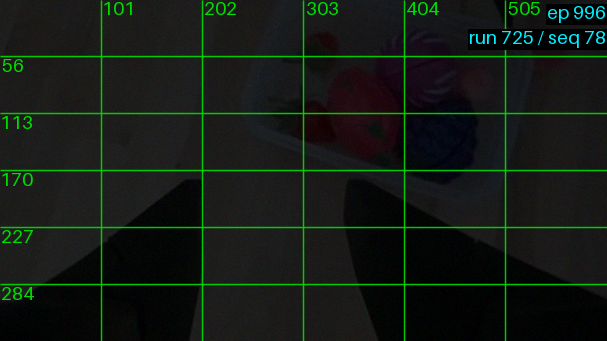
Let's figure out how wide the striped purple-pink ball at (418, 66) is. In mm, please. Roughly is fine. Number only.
47
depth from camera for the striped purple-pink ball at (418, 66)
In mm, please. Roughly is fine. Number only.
322
